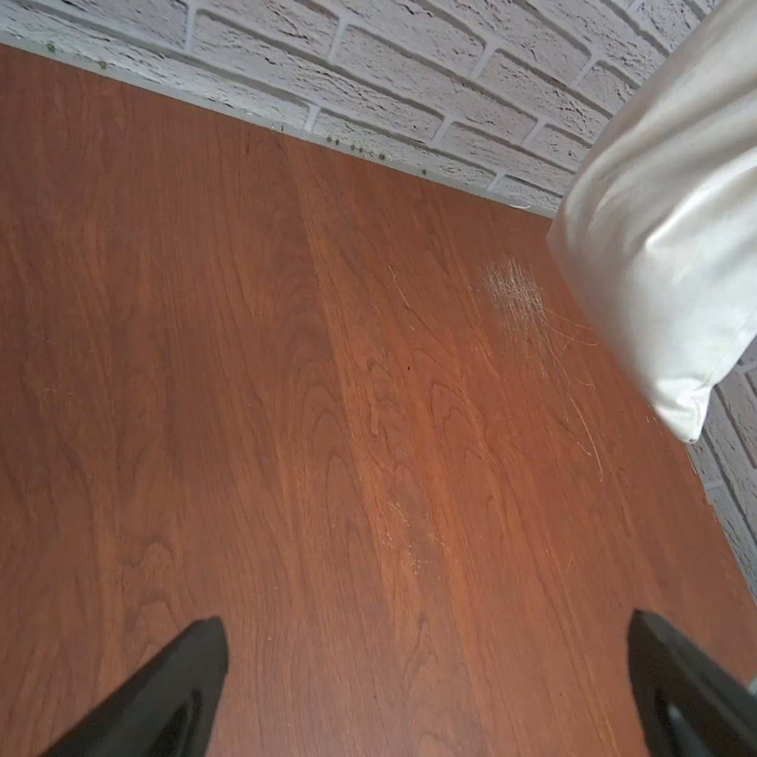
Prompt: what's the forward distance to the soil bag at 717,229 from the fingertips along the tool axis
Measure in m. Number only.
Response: 0.137

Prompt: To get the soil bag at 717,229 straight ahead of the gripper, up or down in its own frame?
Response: up

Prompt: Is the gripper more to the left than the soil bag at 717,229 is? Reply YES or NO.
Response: YES

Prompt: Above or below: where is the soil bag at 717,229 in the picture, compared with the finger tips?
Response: above

